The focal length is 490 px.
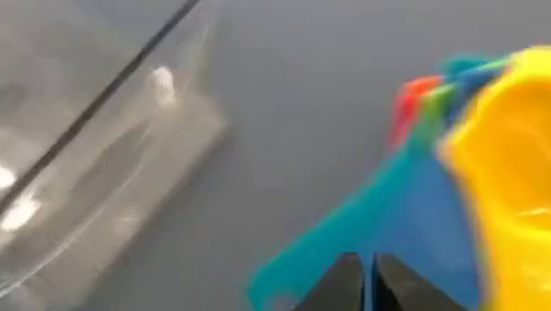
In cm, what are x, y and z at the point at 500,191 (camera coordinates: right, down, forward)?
(6.9, 1.1, 14.4)

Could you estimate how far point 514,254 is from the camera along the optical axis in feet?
0.449

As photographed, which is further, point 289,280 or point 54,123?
point 54,123

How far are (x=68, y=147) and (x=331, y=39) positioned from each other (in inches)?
5.57

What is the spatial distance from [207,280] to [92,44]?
141mm

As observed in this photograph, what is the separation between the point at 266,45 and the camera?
0.861 ft

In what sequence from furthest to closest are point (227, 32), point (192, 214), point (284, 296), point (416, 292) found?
point (227, 32)
point (192, 214)
point (284, 296)
point (416, 292)

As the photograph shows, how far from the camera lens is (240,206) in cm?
23.3

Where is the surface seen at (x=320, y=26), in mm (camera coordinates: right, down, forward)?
(24, -67, 263)

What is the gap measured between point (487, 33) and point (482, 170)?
5.23 inches

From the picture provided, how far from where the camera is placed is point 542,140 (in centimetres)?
14.8

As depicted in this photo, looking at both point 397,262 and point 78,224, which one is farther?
point 78,224

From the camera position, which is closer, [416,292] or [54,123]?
[416,292]

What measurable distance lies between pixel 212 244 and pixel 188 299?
0.027 m

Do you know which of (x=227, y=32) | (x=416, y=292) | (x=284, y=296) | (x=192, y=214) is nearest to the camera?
(x=416, y=292)

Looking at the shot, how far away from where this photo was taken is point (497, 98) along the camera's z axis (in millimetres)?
148

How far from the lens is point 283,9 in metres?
0.269

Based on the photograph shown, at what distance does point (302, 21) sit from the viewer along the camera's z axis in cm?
26.5

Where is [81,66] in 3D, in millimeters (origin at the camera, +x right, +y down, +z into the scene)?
(-99, -45, 271)

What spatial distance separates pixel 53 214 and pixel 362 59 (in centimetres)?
16.8

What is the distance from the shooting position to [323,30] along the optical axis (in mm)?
262

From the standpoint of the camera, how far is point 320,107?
0.246 meters

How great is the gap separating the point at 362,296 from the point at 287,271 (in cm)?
7.5
